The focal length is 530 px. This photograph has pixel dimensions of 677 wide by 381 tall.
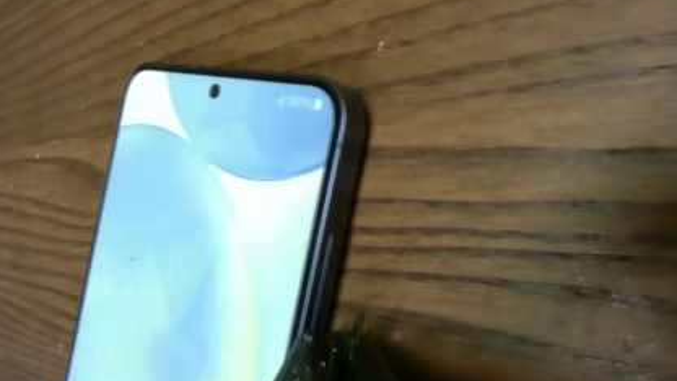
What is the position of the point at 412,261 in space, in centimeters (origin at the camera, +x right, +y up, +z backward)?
(1.4, -1.3, -9.8)

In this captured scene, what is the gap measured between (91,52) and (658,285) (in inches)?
6.53

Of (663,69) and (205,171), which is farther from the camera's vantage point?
(205,171)

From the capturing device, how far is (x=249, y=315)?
106 mm

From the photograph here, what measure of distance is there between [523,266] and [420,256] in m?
0.02

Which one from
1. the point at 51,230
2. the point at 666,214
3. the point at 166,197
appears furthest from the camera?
the point at 51,230

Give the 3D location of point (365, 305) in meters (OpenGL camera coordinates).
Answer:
(0.005, -0.022, -0.103)

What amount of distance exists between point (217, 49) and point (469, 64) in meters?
0.07

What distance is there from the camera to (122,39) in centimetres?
15.9

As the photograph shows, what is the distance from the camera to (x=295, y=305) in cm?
10.0

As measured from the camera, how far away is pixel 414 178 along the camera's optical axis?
0.10m

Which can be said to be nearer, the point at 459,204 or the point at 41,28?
the point at 459,204

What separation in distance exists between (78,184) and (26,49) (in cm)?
6.9

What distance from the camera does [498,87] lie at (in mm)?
91

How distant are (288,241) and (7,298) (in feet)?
0.44

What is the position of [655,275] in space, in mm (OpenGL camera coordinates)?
(46, -12, -76)

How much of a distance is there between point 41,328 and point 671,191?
0.17m

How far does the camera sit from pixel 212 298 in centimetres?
11.2

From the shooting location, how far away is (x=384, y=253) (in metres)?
0.10

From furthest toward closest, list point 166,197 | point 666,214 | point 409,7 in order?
point 166,197, point 409,7, point 666,214

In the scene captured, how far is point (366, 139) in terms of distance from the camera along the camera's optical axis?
0.11 meters

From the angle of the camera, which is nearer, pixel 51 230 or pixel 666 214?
pixel 666 214

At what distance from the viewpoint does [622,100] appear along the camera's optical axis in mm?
80
